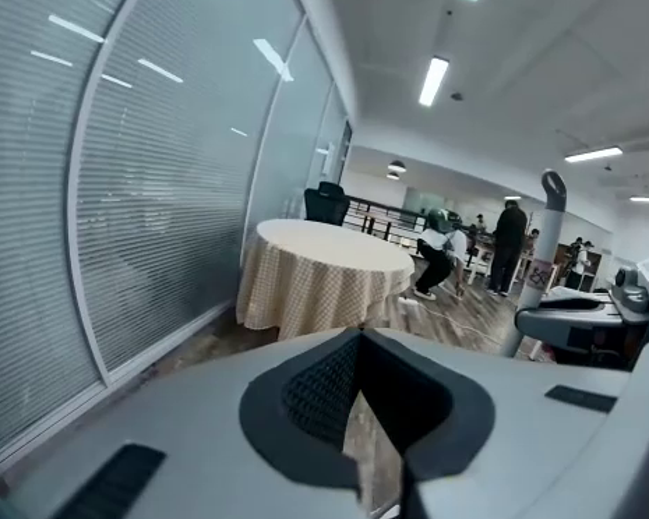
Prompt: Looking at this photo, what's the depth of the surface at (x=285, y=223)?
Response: The depth is 1.44 m.

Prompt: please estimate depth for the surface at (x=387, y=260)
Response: About 1.11 m.

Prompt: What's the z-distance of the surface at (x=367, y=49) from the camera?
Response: Roughly 2.30 m from the viewpoint.

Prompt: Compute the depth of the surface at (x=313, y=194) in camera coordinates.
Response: Close to 2.13 m.

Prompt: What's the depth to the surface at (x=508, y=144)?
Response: It's about 2.99 m away.

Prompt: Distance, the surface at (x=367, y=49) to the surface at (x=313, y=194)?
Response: About 2.74 m, straight-line.

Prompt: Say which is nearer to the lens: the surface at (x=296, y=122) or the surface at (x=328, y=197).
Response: Closer: the surface at (x=296, y=122)

